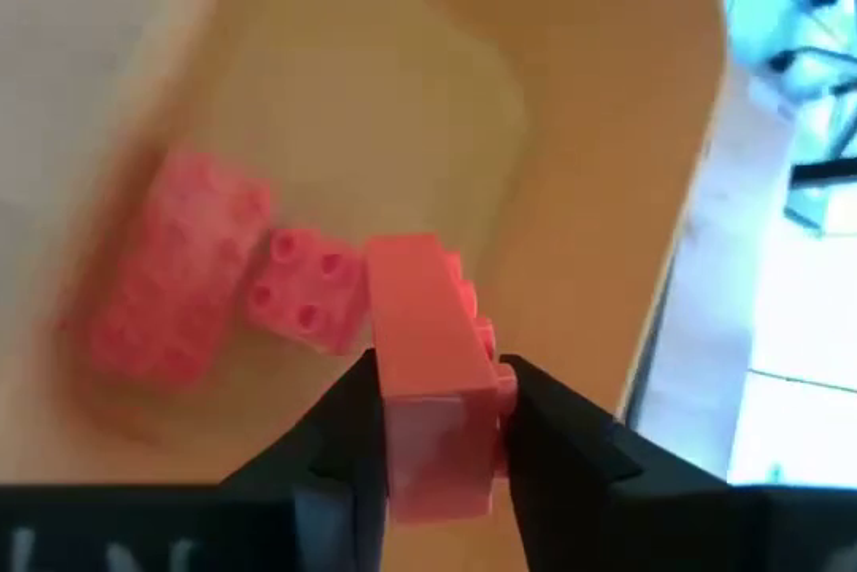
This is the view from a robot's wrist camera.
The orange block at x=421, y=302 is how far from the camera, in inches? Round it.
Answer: 4 inches
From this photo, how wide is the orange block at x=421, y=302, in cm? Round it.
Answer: 2 centimeters
